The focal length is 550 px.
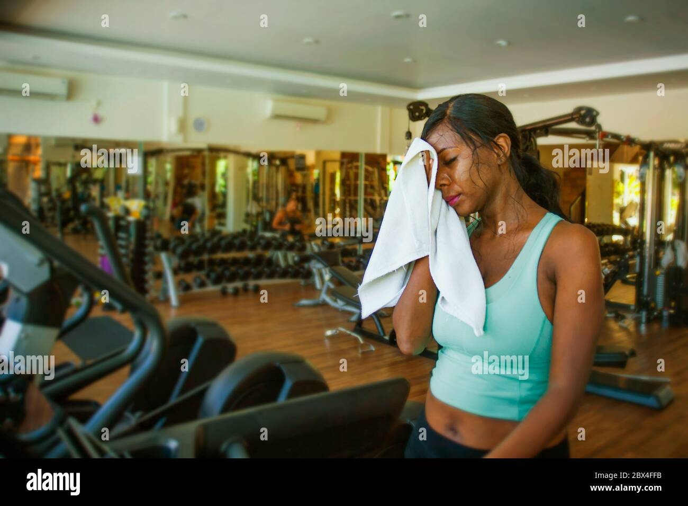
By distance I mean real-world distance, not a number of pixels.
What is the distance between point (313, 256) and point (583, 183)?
3336 mm

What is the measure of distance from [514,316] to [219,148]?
5299 mm

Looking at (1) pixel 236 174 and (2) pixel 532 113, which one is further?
(1) pixel 236 174

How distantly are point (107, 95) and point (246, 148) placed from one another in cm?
149

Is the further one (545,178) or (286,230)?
(286,230)

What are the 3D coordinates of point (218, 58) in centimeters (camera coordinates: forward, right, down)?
(473, -108, -167)

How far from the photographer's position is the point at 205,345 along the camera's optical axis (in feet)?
4.72

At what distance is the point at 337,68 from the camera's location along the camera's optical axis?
4.78 m

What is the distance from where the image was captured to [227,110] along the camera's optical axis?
6035 millimetres

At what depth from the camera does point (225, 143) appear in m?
5.73

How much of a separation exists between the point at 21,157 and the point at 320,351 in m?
1.92

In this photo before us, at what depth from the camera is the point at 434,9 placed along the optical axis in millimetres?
3127

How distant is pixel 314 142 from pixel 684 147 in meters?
3.67

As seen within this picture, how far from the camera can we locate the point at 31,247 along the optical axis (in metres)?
0.64

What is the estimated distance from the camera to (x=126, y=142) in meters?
4.95

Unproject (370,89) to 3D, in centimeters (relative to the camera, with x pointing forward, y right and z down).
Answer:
(464, 22, -138)

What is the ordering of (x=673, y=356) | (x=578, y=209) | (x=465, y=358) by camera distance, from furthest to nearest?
(x=673, y=356), (x=578, y=209), (x=465, y=358)

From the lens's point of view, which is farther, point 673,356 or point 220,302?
point 220,302

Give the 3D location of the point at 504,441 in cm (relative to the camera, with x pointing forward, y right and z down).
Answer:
(69, 20, 23)

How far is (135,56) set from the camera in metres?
4.24

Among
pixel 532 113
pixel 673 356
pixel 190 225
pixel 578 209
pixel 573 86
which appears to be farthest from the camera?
pixel 190 225

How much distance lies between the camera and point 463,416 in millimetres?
800

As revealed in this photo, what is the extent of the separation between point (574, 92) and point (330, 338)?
82.9 inches
